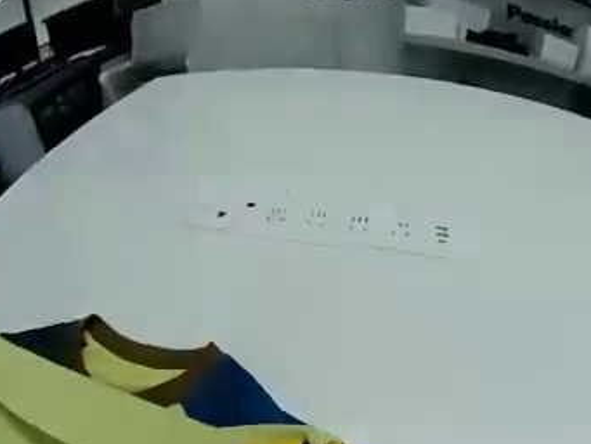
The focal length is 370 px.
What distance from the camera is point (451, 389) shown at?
0.215m

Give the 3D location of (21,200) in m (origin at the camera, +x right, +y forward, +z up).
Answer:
(-0.445, 0.475, 0.054)

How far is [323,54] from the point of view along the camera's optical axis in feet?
7.604

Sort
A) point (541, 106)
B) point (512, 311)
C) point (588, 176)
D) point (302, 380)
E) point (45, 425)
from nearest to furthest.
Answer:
point (45, 425)
point (302, 380)
point (512, 311)
point (588, 176)
point (541, 106)

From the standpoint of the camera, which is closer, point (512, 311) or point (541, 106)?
point (512, 311)

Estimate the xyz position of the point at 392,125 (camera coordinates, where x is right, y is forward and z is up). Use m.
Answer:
(0.151, 0.552, 0.155)

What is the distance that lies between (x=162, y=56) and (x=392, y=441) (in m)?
2.275

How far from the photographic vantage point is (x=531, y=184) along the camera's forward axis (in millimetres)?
418

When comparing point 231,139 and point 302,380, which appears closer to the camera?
point 302,380

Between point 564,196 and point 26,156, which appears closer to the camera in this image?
point 564,196

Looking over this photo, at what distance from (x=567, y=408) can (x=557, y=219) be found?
0.249 metres

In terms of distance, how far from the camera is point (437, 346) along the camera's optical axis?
243 mm

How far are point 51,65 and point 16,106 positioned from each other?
2.021 ft

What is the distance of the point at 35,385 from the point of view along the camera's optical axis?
17.4cm

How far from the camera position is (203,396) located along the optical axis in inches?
8.55

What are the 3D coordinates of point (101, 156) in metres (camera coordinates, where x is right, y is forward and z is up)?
(-0.322, 0.546, 0.118)

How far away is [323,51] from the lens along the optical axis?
7.561 ft

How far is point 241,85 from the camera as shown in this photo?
763 mm

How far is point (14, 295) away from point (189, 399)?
0.261 metres

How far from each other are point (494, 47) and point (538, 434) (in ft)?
6.184

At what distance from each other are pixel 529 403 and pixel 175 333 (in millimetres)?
273

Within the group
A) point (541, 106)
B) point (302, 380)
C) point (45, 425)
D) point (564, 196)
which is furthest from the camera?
point (541, 106)

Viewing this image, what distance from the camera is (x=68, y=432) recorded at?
0.482 feet
